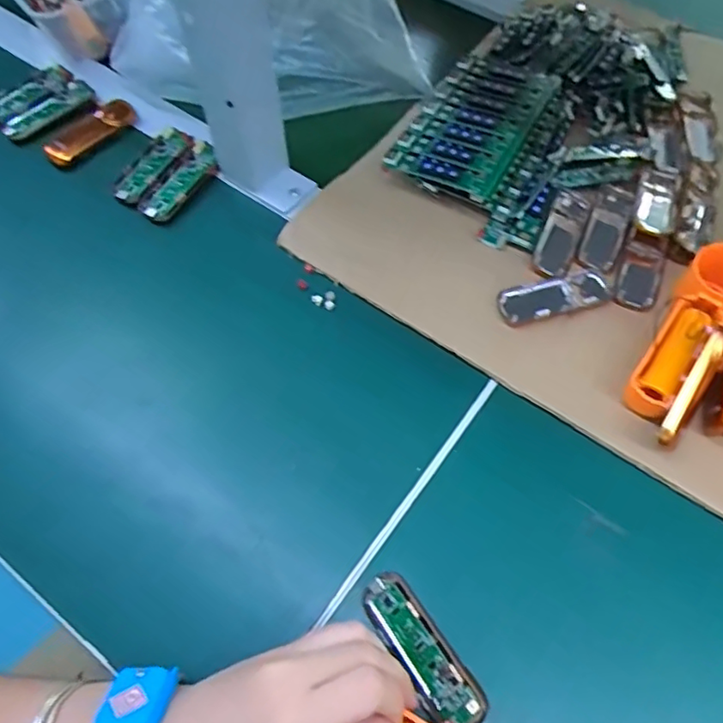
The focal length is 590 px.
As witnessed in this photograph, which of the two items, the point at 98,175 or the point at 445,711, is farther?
the point at 98,175

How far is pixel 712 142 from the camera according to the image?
490 millimetres

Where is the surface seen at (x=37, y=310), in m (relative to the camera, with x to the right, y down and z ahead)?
(-0.373, -0.059, 0.680)

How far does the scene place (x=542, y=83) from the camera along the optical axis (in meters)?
0.50

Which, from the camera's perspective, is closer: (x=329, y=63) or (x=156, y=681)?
(x=156, y=681)

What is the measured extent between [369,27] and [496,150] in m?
0.19

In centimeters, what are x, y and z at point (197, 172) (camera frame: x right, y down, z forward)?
(-13.1, -15.0, 47.0)

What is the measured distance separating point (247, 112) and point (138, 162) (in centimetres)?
11.2

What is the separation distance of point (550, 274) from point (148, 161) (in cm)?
32.8

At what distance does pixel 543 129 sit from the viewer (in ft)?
1.60

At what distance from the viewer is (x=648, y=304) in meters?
0.41

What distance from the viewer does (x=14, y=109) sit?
498mm

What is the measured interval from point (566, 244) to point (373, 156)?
0.17 meters

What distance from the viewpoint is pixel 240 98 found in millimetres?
407

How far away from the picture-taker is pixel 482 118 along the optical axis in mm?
471

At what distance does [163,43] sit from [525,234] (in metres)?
0.34

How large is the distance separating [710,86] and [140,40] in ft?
1.64

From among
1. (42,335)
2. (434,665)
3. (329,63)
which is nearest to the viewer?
(434,665)

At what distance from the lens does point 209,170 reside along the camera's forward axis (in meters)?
0.47

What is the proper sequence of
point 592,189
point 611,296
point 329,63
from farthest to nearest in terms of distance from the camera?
point 329,63, point 592,189, point 611,296

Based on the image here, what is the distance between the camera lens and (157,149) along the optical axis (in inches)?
18.92

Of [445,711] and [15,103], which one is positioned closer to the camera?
[445,711]

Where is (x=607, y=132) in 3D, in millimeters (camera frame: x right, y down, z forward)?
(205, -191, 494)
